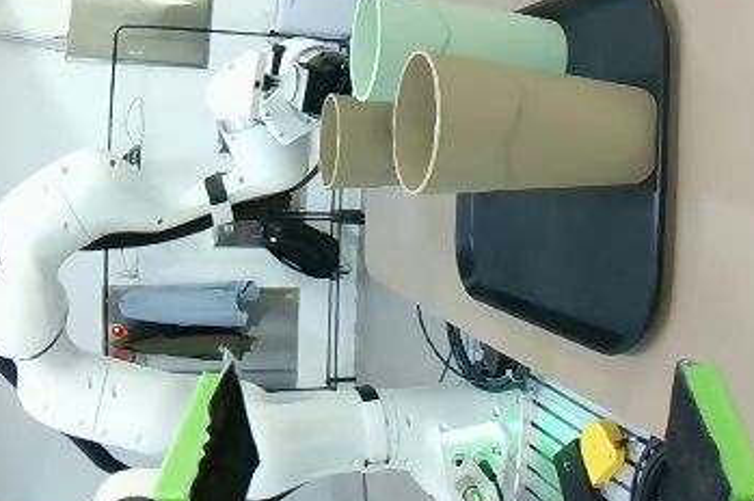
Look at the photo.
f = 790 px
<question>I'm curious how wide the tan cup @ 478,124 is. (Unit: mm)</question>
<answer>70 millimeters.</answer>
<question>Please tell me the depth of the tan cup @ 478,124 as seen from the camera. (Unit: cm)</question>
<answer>43 centimeters.</answer>
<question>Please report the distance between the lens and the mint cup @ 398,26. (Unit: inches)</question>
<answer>22 inches.</answer>
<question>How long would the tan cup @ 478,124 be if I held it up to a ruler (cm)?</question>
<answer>17 centimeters.</answer>
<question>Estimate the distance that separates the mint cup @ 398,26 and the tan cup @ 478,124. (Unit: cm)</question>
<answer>15 centimeters.</answer>
